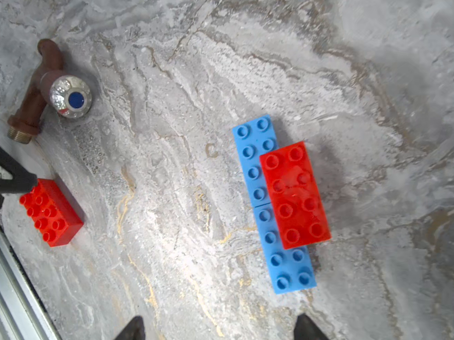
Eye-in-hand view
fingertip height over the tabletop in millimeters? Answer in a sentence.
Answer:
The tips are 109 mm up.
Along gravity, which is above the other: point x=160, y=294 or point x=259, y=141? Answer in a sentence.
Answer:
It's point x=259, y=141.
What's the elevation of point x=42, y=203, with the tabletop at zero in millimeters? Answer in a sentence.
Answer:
Its height is 15 mm.
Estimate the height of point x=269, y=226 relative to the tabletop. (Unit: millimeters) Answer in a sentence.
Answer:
Its height is 21 mm.
